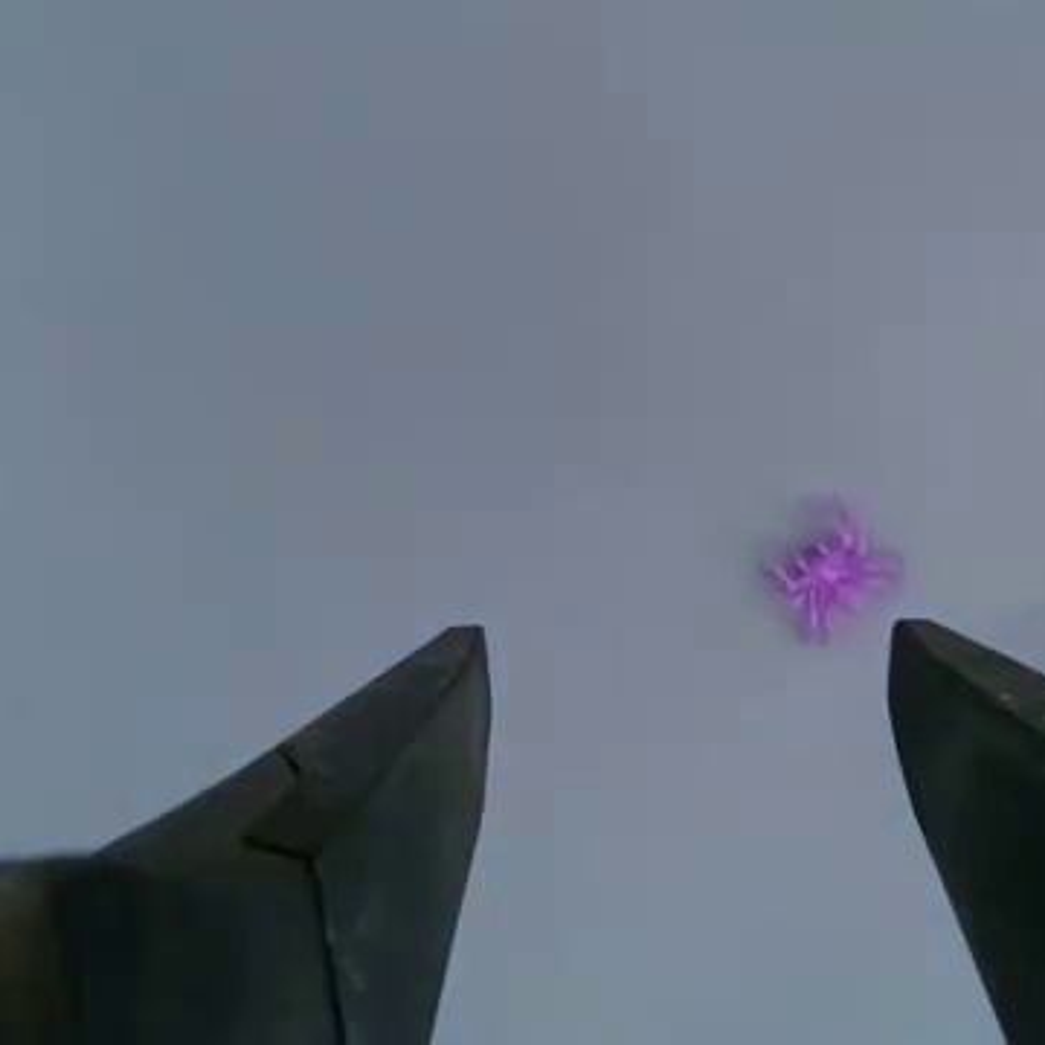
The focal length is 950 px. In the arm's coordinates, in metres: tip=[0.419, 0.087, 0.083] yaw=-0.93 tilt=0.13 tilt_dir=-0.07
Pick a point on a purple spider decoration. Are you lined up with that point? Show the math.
Purple spider decoration: pixel (837, 570)
Spot straight below the gripper: (616, 508)
Gap right in the image ≈ 0.046 m
Gap up in the image ≈ -0.015 m
Image right, in the arm's axes = (cos(yaw), sin(yaw)) = (cos(-0.93), sin(-0.93)) = (0.598, -0.802)
Image up, in the arm's axes = (-sin(yaw), cos(yaw)) = (0.802, 0.598)
Move = gap right · image right + gap up · image up = 0.046 · (0.598, -0.802) + (-0.015) · (0.802, 0.598) = (0.015, -0.046) m
Target = tip + move = (0.419, 0.087) + (0.015, -0.046) = (0.434, 0.041) m
Length of the move = √(0.015² + (-0.046)²) = 0.048 m
Lined up (within 0.02 m)? 0.048 ≥ 0.02, so no
